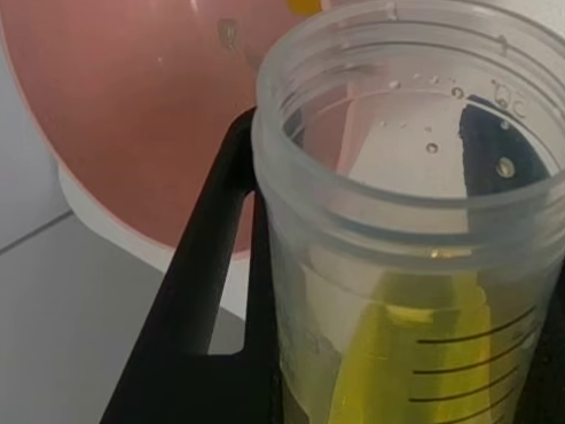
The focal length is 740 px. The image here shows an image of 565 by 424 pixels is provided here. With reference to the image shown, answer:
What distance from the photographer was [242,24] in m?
0.299

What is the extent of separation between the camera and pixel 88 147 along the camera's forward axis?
0.964 ft

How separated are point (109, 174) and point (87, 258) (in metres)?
0.215

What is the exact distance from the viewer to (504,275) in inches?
3.14

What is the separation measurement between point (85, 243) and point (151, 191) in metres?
0.210

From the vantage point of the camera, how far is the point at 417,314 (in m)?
0.082

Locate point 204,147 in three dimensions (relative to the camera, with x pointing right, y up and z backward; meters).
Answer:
(-0.032, 0.027, -0.304)

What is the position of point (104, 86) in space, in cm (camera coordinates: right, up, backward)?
(-7.2, 5.1, -30.1)

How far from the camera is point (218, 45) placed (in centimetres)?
30.6

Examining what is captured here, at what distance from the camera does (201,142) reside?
1.002 feet

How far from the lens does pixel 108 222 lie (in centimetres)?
42.6

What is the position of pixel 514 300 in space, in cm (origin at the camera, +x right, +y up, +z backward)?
(2.6, -1.0, -8.1)

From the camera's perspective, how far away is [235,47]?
0.304m

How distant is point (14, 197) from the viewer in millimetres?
413
